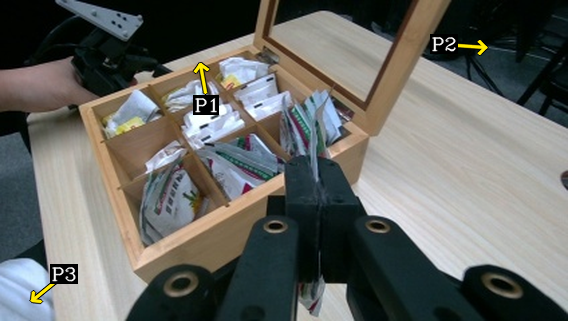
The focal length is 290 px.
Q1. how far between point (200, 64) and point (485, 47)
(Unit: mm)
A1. about 2077 mm

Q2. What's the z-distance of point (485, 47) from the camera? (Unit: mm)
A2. about 1810 mm

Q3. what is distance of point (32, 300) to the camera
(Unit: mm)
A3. about 300 mm

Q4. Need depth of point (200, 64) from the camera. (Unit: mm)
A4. about 376 mm

